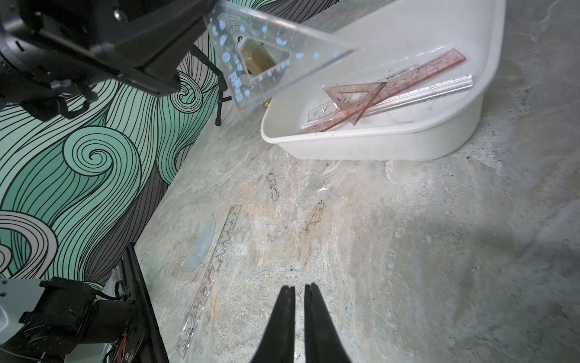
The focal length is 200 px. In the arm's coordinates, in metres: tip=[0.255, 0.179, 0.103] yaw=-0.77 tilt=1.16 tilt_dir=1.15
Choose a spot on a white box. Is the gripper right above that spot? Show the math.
White box: pixel (439, 138)
Going straight down, the gripper lands at: (374, 307)
Gap right in the image: about 0.081 m
Gap up in the image: about 0.101 m
Image right, in the arm's axes = (cos(yaw), sin(yaw)) = (cos(-0.77), sin(-0.77)) = (0.718, -0.696)
Image up, in the arm's axes = (-sin(yaw), cos(yaw)) = (0.696, 0.718)
Move = gap right * image right + gap up * image up = 0.081 * (0.718, -0.696) + 0.101 * (0.696, 0.718) = (0.128, 0.016) m
Goal = tip + move = (0.255, 0.179) + (0.128, 0.016) = (0.383, 0.195) m
Distance to move = sqrt(0.128^2 + 0.016^2) = 0.129 m
Lined up (within 0.02 m)? 0.129 >= 0.02, so no
